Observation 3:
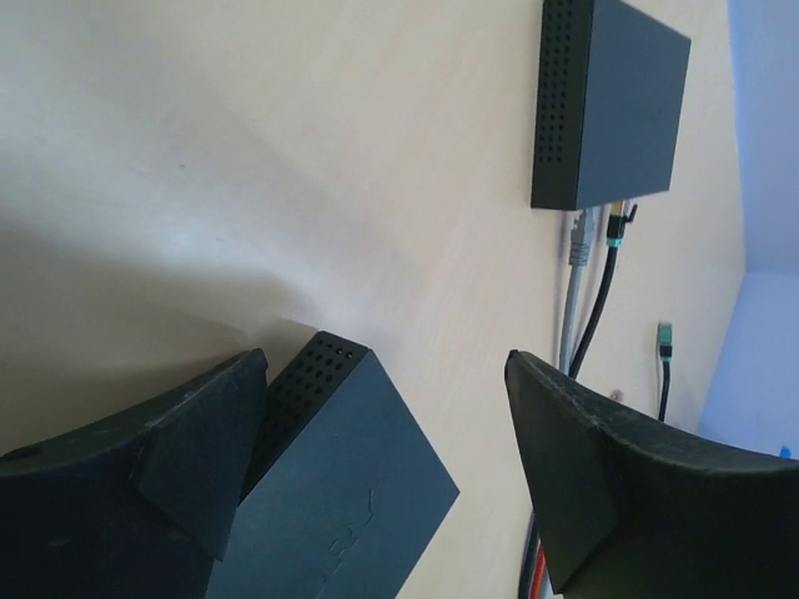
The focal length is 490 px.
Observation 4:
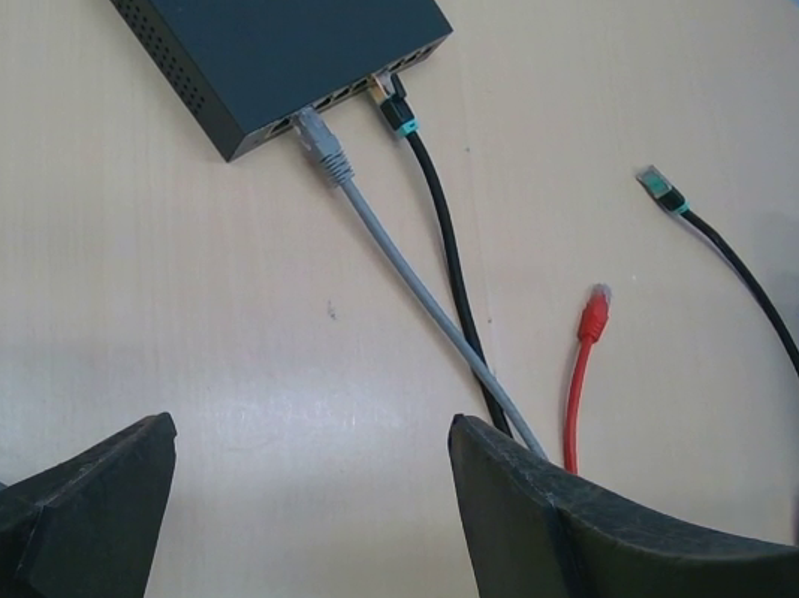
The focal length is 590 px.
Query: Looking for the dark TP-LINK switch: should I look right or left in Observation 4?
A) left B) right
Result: A
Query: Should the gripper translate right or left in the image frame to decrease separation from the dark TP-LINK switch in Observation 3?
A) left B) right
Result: B
